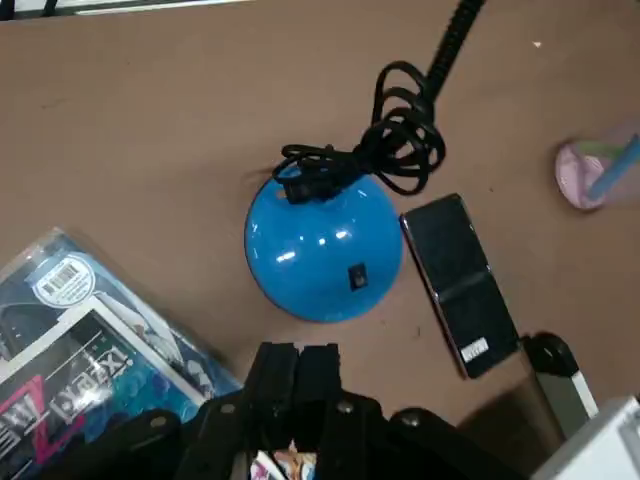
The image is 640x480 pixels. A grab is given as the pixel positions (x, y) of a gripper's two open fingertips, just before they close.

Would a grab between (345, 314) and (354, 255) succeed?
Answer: No

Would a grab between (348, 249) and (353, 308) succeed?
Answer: No

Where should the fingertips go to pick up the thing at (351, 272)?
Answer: [[319, 302], [372, 254]]

